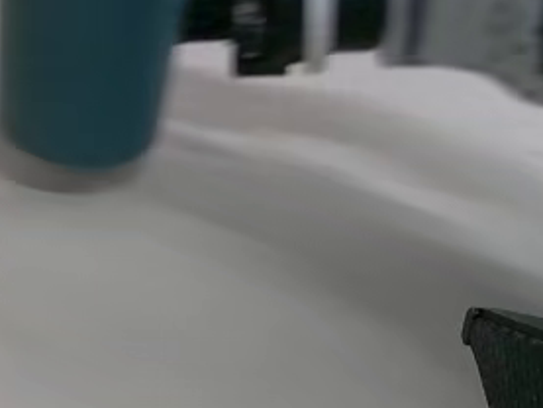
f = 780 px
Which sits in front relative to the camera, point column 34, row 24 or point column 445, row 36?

Point column 34, row 24.

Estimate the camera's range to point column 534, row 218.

41.4 cm.

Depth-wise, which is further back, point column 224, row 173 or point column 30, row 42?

Point column 224, row 173.

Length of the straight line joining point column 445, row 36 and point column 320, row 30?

5.7 cm.

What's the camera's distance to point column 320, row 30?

36.9 cm.

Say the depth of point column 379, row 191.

40.6 cm.

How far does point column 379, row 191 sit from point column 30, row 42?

18.6 cm.

